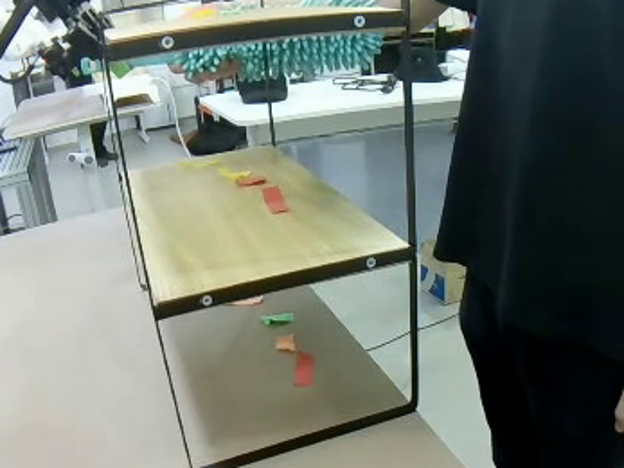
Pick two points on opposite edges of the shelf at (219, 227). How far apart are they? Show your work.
Real size ≈ 20.1 cm
Edges: (141, 245), (348, 198)
Size in the image = √((348 − 141)² + (245 − 198)²) = 212 px
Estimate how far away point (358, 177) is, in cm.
393.8
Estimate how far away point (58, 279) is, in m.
0.880
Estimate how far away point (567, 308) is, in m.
0.655
